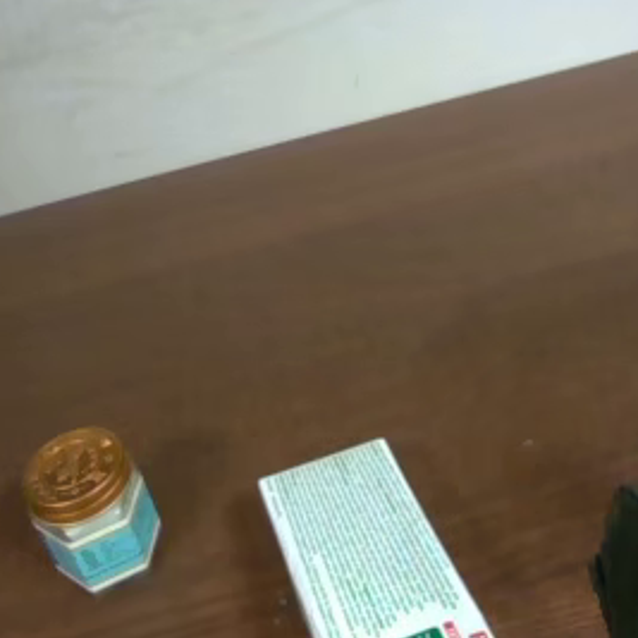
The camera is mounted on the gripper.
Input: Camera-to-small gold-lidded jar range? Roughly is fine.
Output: That's 281 mm.
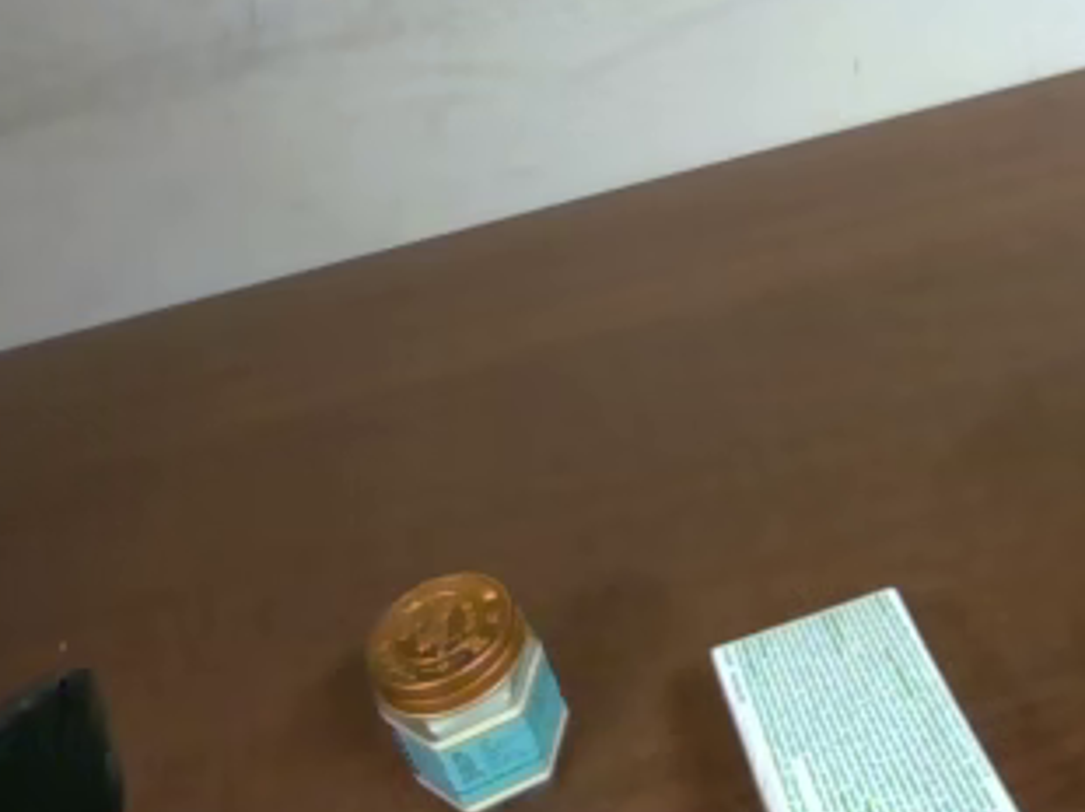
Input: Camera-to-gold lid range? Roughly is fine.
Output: That's 287 mm.
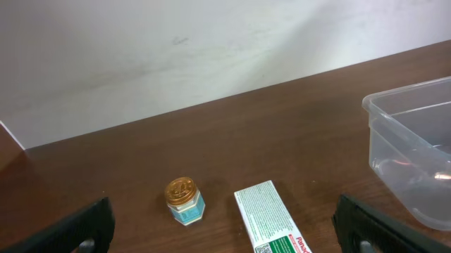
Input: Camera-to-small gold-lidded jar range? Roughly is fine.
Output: That's 279 mm.
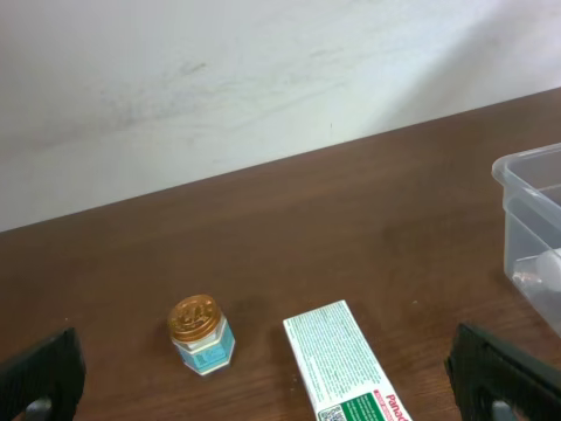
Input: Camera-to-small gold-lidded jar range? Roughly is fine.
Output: That's 279 mm.
